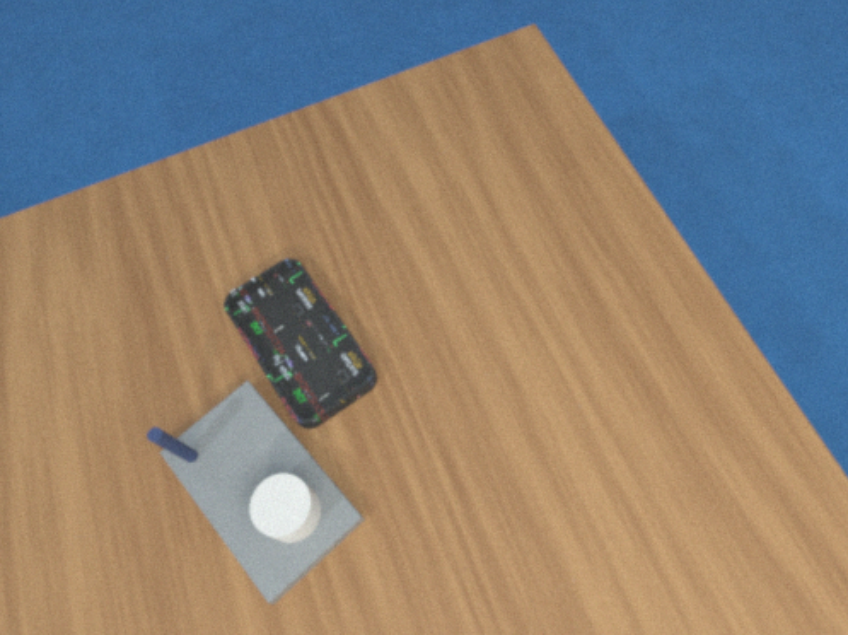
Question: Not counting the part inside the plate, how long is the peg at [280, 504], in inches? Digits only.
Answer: 0.9

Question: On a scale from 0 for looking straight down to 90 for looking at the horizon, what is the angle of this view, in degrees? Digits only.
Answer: 25

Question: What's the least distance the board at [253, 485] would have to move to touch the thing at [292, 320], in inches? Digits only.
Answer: 0.2

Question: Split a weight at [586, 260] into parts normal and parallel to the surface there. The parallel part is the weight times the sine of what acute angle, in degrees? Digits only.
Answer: 0

